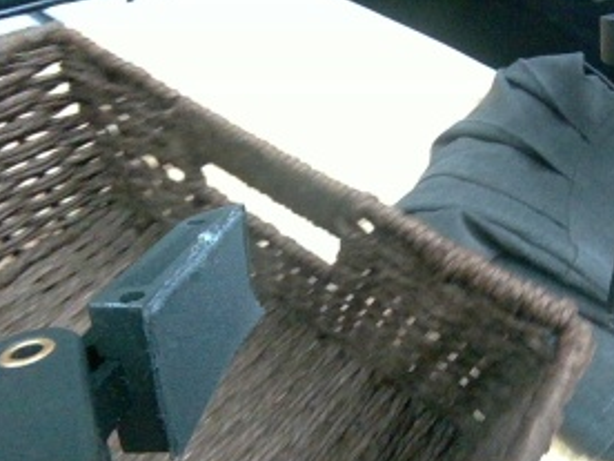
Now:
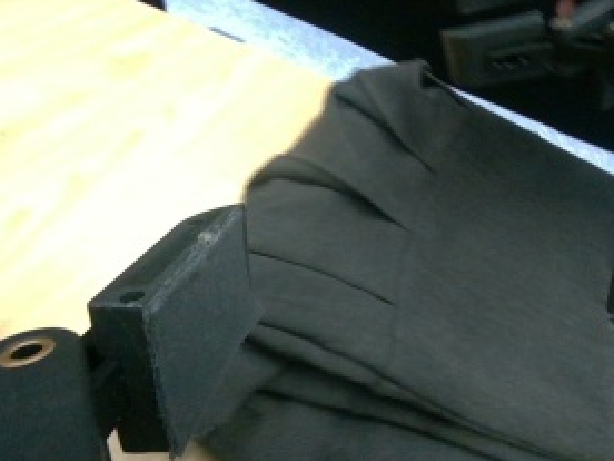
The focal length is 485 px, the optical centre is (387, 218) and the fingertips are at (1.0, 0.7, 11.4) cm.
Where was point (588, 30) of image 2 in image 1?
out of view
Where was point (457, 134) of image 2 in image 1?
[608, 113]
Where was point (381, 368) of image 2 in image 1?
[569, 260]
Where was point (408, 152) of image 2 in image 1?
[568, 124]
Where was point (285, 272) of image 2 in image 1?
[492, 196]
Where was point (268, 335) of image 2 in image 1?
[493, 228]
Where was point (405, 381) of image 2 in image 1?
[587, 274]
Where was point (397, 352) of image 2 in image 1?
[578, 255]
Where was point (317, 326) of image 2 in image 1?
[523, 227]
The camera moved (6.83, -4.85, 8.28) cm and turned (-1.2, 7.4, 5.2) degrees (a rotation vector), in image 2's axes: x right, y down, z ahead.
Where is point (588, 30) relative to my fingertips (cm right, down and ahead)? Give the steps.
Same point in image 1: out of view, so can't triangulate
Estimated depth ≈ 18.5 cm
Right of the camera = (x − centre x) × depth / focal length = (588 − 387) × 18.5 / 485 = 7.7 cm
Down from the camera = (y − centre y) × depth / focal length = (30 − 218) × 18.5 / 485 = -7.2 cm
From the fingertips = (right, down, depth) − fingertips = (7.7, -7.2, 18.5) − (1.0, 0.7, 11.4) = (6.7, -7.9, 7.1) cm
Between the fingers? no
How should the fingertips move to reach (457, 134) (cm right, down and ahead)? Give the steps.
Same point in image 1: (608, 113)
Lens distortion: small
Corrected for the turn = (608, 113) rotated by (1.2, -7.4, -5.2) degrees = (527, 91)
Parallax in x = 527 − 457 = 70 px
Pixels from centre = 527 − 387 = 140 px
Depth = (focal length × move right − pixels from centre × move ahead) / parallax = (485 × 6.83 − 140 × 8.28) / 70 = (3312.55 − 1159.2) / 70 = 2153.35 / 70 = 30.8 cm
Right of the camera = (x − centre x) × depth / focal length = (457 − 387) × 30.8 / 485 = 4.4 cm
Down from the camera = (y − centre y) × depth / focal length = (134 − 218) × 30.8 / 485 = -5.3 cm
From the fingertips = (right, down, depth) − fingertips = (4.4, -5.3, 30.8) − (1.0, 0.7, 11.4) = (3.4, -6.0, 19.4) cm
Between the fingers? no
